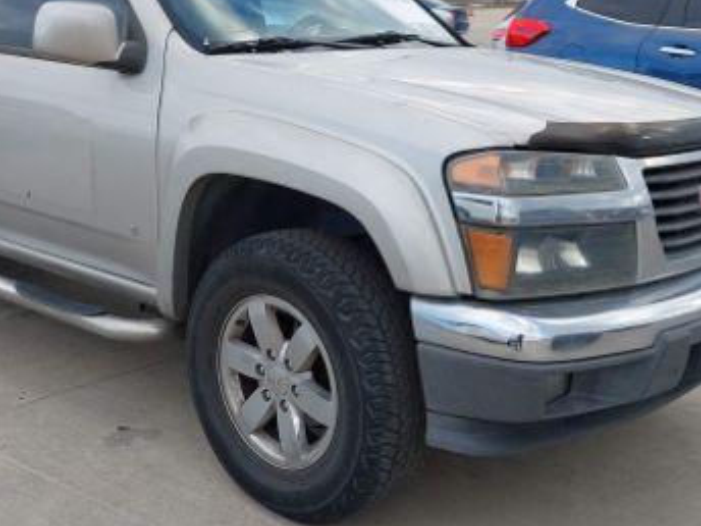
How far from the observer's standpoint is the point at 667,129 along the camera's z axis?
294cm

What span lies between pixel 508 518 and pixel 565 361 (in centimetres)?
84

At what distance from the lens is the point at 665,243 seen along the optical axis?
294 cm

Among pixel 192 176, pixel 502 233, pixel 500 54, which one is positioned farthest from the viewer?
pixel 500 54

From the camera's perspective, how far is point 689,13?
287 inches

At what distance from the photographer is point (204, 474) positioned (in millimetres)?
3478

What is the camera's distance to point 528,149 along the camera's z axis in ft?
8.92

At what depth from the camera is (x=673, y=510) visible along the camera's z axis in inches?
133

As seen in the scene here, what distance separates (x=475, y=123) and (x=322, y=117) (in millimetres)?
442

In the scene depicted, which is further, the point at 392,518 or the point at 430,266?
the point at 392,518

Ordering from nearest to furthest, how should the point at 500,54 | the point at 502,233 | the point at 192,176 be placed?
the point at 502,233, the point at 192,176, the point at 500,54

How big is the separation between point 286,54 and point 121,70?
21.5 inches

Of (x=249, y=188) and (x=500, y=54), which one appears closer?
(x=249, y=188)

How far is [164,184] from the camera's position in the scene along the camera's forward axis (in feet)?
10.9

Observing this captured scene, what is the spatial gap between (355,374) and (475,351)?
353 millimetres

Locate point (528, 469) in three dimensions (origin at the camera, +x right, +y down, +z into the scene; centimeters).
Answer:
(59, 69, 363)

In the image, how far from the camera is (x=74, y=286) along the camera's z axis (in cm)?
540

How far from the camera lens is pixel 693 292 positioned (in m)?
2.99

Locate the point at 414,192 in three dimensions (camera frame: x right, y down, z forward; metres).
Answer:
(0.16, -0.18, 2.72)

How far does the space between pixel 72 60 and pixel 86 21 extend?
23 centimetres

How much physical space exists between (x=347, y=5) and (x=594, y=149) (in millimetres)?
1573

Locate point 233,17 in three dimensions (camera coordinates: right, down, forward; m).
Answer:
(-0.40, -0.84, 3.56)

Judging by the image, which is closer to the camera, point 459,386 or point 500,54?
point 459,386
